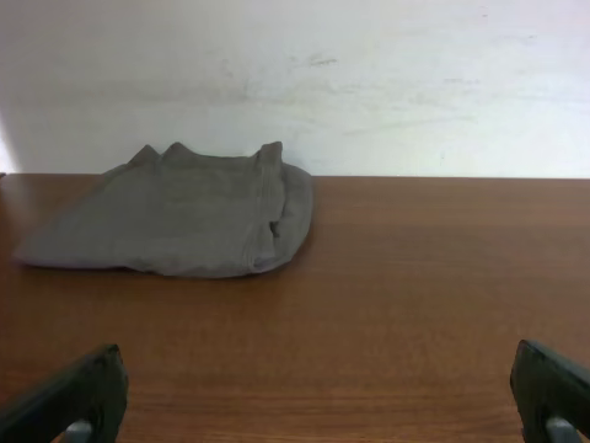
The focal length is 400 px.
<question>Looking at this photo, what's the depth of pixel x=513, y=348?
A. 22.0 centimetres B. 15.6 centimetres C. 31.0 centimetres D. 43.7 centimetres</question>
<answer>C</answer>
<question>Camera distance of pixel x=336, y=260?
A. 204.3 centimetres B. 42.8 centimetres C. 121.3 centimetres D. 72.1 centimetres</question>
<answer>B</answer>
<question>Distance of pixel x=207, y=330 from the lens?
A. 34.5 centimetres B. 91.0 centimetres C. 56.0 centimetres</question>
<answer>A</answer>
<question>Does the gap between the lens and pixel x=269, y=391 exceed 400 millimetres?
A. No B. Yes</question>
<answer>A</answer>
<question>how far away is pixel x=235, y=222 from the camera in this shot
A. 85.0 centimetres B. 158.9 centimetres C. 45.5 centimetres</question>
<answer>C</answer>
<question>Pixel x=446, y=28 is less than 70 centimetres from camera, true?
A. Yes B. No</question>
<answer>A</answer>
